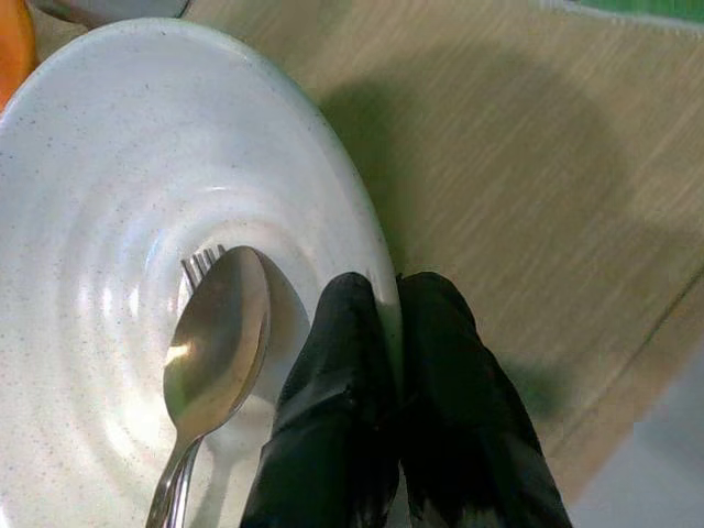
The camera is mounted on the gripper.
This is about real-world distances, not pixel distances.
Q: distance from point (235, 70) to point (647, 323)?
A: Estimated: 117 millimeters.
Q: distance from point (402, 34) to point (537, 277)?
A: Estimated: 108 millimeters.
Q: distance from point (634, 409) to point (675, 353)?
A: Estimated: 17 millimeters.
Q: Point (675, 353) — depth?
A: Somewhere near 107 millimeters.
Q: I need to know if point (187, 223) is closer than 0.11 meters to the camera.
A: nope
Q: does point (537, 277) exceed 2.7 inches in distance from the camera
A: yep
